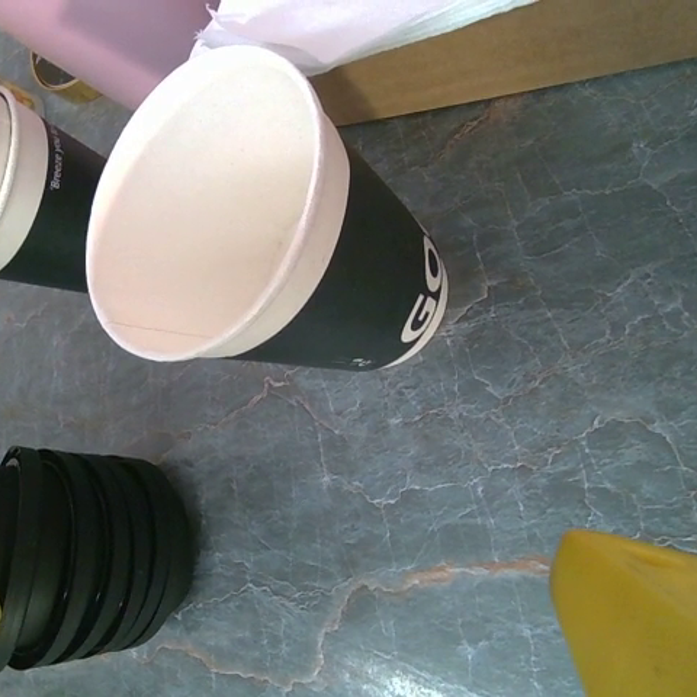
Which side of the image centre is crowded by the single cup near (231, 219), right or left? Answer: left
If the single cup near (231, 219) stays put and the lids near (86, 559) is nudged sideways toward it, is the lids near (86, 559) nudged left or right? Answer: right
